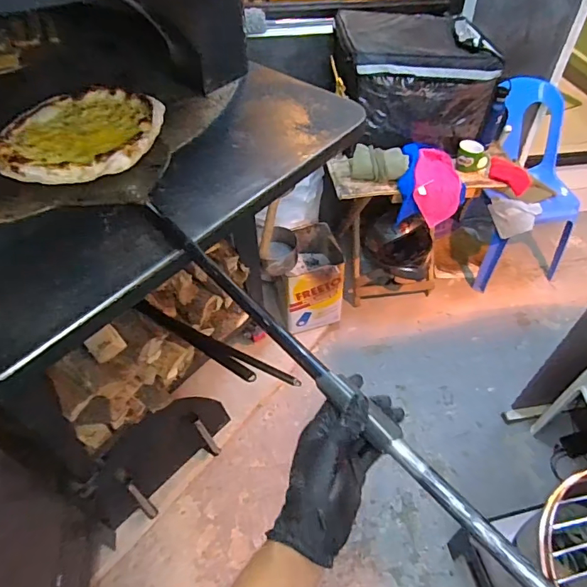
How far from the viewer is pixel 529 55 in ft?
5.769

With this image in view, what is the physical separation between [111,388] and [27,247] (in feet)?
1.962

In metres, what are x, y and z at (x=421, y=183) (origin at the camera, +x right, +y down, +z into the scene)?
(0.418, -0.358, 1.451)

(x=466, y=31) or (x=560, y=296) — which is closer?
(x=466, y=31)

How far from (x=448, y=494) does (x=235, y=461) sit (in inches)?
51.16

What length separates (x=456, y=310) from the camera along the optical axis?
76.21 inches

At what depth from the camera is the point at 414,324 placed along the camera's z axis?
1.956 m

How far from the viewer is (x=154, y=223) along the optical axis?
655 mm

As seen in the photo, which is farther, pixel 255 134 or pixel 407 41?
pixel 407 41

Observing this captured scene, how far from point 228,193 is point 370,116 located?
0.919 m

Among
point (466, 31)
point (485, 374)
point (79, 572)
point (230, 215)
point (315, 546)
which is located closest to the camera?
point (315, 546)

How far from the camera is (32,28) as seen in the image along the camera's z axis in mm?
1068

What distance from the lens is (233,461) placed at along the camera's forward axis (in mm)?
1597

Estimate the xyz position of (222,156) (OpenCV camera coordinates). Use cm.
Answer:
(-12.0, -23.7, 79.0)

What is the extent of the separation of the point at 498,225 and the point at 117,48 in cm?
146.9

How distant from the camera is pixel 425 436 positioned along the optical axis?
1730mm

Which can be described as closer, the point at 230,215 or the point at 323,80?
the point at 230,215

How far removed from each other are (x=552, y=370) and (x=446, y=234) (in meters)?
0.771

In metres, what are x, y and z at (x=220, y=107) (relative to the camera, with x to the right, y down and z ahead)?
(-0.141, -0.367, 0.901)

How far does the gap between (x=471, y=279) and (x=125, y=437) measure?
1.563 meters

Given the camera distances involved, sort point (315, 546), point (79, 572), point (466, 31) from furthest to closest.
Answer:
point (466, 31)
point (79, 572)
point (315, 546)

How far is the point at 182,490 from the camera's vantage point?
5.091ft

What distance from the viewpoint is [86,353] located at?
116.9cm
